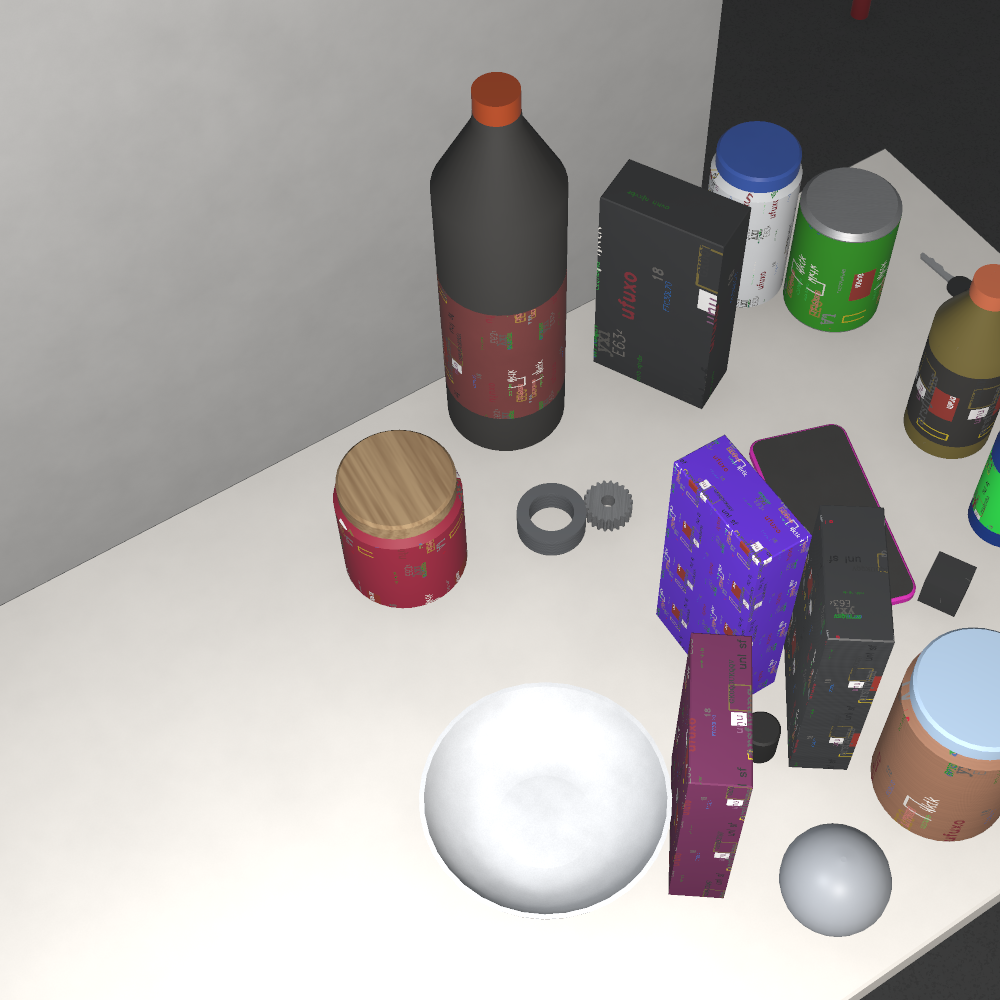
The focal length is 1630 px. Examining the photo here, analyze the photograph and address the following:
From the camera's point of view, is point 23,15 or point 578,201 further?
point 578,201

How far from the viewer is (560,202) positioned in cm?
102.1

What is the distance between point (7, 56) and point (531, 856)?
2.099 ft

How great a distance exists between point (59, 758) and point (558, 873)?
33.8 cm

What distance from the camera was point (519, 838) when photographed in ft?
3.391

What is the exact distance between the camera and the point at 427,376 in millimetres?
1665

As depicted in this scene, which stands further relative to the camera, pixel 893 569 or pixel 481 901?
pixel 893 569

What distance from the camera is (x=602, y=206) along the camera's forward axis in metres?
1.104

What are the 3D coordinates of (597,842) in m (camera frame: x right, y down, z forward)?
(0.062, 0.216, 1.031)

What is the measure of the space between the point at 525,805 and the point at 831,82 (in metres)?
1.735

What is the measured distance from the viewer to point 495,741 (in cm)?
105.7

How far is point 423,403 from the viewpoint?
1230 mm

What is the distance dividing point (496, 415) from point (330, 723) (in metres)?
0.250

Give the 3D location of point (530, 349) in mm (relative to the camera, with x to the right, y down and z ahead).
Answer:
(21, -102, 1110)

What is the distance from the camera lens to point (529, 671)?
3.619 feet

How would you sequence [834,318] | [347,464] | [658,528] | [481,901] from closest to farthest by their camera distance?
[481,901] < [347,464] < [658,528] < [834,318]

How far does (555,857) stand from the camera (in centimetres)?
102.6
